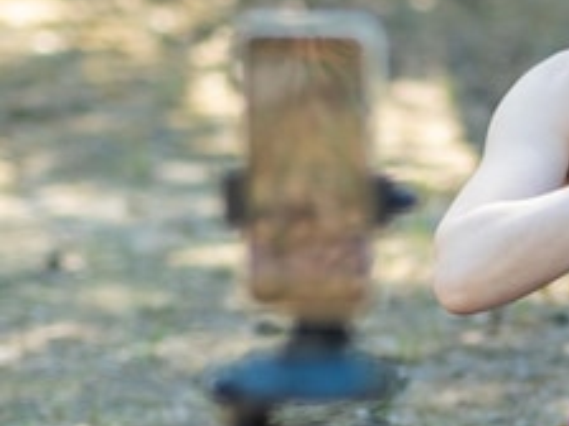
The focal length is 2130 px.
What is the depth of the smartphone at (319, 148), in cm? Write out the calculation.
Opposite edges: (311, 11), (311, 322)
Real size across the line of sight ≈ 26.8 cm
Apparent size = 322 - 11 = 311 px
Depth = focal length × real size / apparent size = 2130 × 26.8 / 311 = 183.5 cm
